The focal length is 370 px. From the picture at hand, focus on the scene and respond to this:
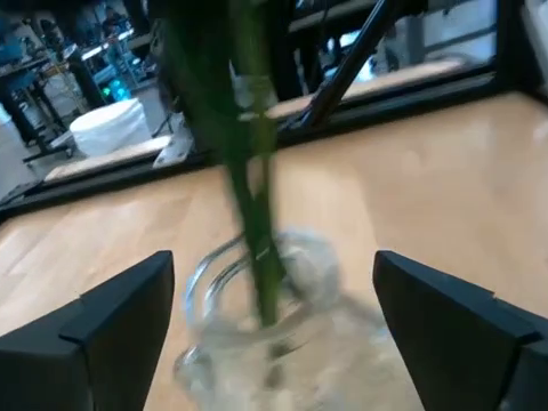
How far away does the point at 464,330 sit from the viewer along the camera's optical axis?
0.244ft

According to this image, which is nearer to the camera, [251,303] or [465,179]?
[251,303]

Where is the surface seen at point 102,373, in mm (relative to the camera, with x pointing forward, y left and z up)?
(61, 29, -29)

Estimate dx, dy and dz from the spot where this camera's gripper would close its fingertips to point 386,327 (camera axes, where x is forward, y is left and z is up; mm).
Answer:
(117, -66, -53)

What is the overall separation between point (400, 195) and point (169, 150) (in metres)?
0.349

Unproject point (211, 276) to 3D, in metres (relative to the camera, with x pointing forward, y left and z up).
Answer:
(0.312, 0.054, -0.061)

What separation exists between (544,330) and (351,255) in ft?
0.734

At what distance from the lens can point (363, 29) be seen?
0.413m

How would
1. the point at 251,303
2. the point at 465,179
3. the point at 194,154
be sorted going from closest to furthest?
the point at 251,303
the point at 465,179
the point at 194,154

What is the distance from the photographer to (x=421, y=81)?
1.565ft

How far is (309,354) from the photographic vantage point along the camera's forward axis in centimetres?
22.3

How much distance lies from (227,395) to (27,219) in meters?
0.510

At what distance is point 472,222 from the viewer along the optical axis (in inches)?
11.09

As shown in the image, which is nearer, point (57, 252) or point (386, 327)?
point (386, 327)

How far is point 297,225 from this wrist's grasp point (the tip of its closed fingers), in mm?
231

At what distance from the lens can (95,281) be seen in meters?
0.358

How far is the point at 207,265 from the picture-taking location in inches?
12.35

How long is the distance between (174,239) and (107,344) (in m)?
0.329

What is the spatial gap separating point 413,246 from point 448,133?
0.599ft

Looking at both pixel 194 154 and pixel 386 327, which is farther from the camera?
pixel 194 154

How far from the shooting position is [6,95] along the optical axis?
2.905 metres

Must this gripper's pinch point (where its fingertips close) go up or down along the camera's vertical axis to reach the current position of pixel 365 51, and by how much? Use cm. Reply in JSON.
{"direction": "up", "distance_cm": 18.9}

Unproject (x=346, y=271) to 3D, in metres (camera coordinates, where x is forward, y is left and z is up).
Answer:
(0.275, -0.052, -0.048)

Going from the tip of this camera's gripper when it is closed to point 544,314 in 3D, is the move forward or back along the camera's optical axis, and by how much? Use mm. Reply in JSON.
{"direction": "forward", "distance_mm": 98}

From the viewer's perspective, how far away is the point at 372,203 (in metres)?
0.336

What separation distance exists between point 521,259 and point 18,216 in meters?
0.668

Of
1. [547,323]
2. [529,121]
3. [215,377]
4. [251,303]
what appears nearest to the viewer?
[547,323]
